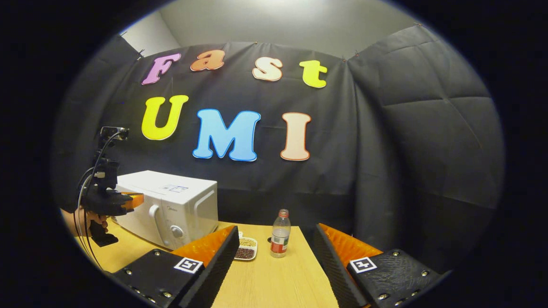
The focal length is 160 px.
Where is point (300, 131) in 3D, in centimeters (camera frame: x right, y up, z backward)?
(15.0, 14.6, -85.2)

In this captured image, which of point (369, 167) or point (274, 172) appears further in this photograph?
point (274, 172)

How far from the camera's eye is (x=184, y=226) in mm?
336

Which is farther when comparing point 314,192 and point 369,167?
point 314,192

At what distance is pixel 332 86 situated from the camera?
86.9cm

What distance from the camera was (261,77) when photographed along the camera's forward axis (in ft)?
2.79

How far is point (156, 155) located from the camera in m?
0.73

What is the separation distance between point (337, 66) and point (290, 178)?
964 mm

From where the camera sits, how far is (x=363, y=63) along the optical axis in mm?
655

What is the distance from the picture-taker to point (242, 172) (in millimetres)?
812

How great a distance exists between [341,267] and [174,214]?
0.44m

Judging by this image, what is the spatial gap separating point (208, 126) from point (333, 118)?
734 mm

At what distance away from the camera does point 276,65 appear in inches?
33.97

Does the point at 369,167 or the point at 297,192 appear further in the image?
the point at 297,192

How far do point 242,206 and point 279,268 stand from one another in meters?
0.48

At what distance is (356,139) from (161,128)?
116.0 cm

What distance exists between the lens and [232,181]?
0.80 metres

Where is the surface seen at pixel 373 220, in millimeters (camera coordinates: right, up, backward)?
(470, -347, -543)

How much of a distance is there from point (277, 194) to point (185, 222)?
0.56 m

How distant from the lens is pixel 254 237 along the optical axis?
0.58m

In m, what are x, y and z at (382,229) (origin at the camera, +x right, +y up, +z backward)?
(0.493, -0.378, -0.480)
